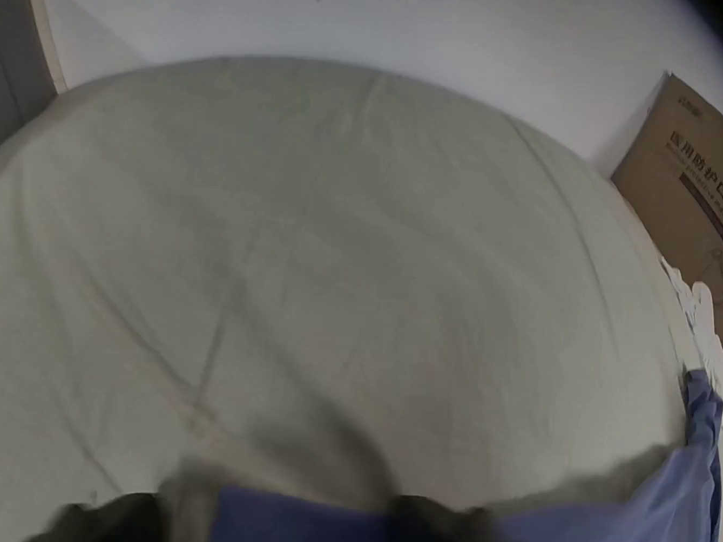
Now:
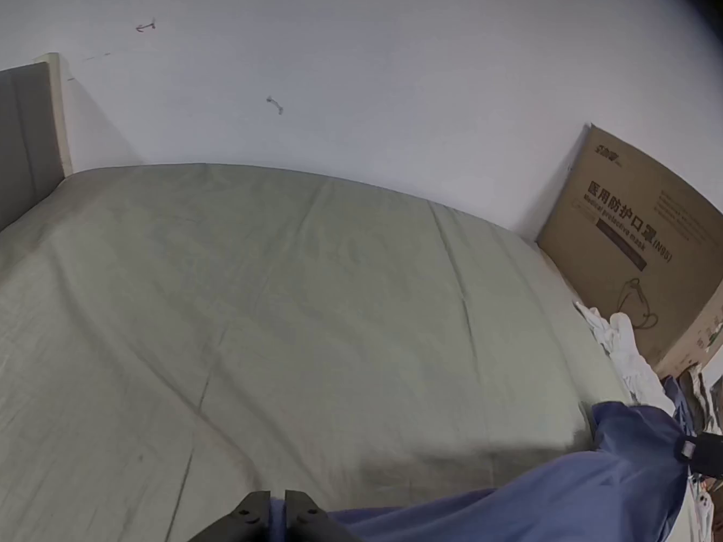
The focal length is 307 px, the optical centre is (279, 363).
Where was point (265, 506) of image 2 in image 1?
on the gripper
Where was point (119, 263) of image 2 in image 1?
[96, 161]
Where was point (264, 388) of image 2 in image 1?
[332, 350]
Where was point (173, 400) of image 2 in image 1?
[151, 377]
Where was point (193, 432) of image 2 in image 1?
[190, 449]
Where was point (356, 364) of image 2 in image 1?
[482, 307]
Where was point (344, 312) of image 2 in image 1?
[449, 220]
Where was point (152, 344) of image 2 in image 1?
[124, 269]
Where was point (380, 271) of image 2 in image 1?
[479, 172]
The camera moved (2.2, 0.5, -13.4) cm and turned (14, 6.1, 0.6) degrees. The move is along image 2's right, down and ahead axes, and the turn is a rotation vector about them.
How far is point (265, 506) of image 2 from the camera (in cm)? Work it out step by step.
In image 1: it moves with the camera, so can't triangulate
Depth by eye ≈ 9.7 cm
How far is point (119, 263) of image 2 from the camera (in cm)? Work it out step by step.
In image 1: (96, 161)
Lens distortion: too large to triangulate
Depth by eye ≈ 36.0 cm
